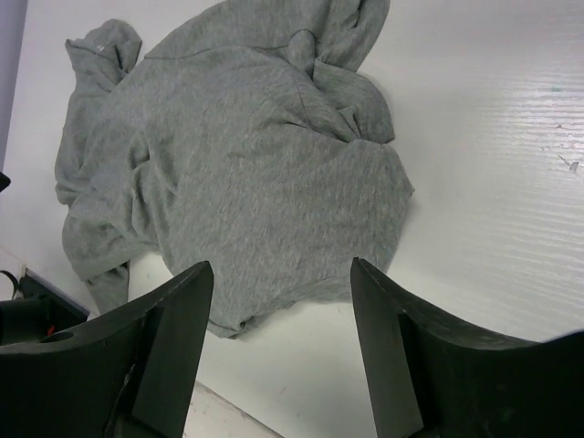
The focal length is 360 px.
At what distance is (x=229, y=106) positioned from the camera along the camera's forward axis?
26.9 cm

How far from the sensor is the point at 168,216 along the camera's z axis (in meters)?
0.34

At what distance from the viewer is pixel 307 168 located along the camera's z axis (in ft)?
0.78

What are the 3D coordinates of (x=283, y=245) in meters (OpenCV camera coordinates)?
(-0.007, 0.017, 0.253)

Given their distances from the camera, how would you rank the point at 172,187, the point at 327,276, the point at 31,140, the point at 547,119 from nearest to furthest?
1. the point at 547,119
2. the point at 327,276
3. the point at 172,187
4. the point at 31,140

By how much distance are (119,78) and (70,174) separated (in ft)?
0.41

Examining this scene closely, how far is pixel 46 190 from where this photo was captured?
557 mm

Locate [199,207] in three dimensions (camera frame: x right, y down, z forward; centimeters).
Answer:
(-7.6, -1.1, 29.2)

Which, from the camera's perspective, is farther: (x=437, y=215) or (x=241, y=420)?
(x=241, y=420)

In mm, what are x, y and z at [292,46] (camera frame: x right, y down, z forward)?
(-1, -140, 286)

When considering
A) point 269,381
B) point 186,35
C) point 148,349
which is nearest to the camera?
point 148,349

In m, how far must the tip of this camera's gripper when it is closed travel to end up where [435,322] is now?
0.08

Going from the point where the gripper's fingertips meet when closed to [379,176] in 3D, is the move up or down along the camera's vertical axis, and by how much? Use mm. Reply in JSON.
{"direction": "up", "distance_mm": 47}

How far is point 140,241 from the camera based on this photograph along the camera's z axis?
0.36m

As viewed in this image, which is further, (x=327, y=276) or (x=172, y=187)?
(x=172, y=187)

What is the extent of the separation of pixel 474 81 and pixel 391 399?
0.683 feet

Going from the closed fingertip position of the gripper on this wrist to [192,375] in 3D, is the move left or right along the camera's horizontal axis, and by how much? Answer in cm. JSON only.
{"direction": "left", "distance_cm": 2.9}

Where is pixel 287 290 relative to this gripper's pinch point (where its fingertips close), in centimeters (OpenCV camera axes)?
(0.1, 3.0, 10.7)

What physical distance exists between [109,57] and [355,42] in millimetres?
318

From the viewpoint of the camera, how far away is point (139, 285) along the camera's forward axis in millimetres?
409

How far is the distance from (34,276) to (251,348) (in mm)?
451

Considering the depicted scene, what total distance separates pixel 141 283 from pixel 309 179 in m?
0.27

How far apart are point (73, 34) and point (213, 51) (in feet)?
1.14

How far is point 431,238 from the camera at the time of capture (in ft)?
0.77

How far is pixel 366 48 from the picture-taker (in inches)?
10.53

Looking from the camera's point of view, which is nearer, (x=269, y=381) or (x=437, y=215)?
(x=437, y=215)

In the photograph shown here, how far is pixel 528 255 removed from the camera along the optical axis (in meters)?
0.20
